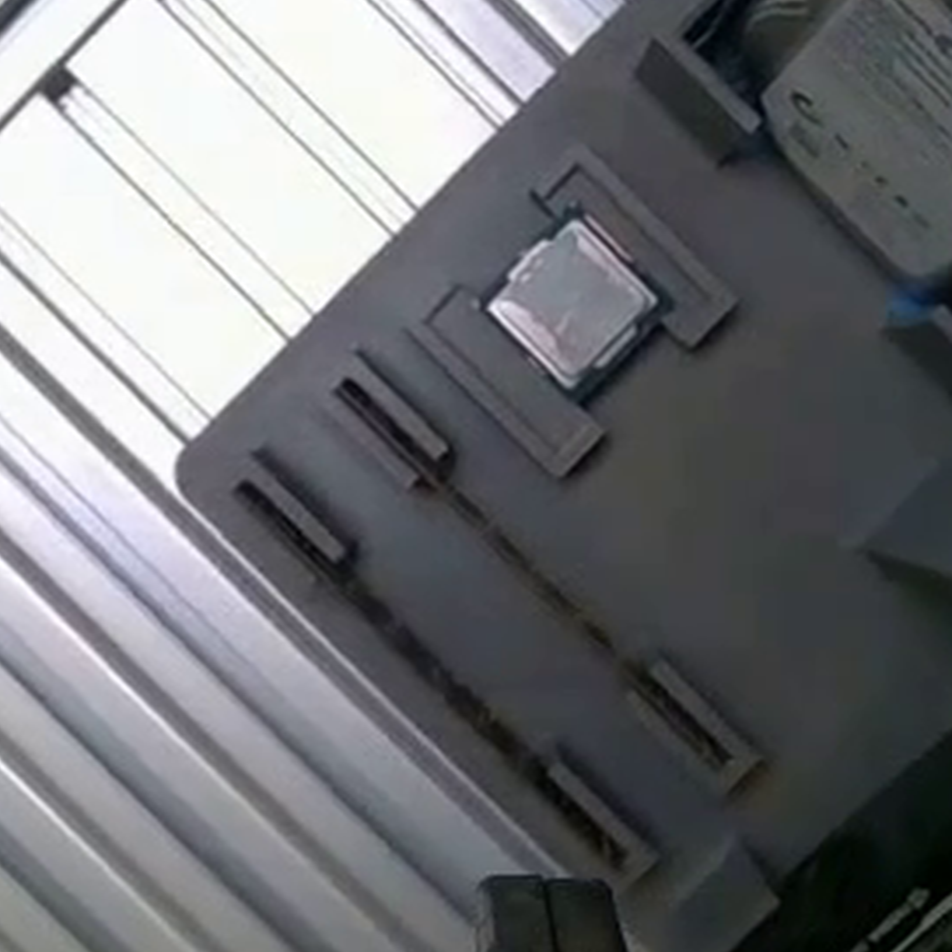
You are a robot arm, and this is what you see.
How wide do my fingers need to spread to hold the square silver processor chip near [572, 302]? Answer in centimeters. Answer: around 3.4 cm
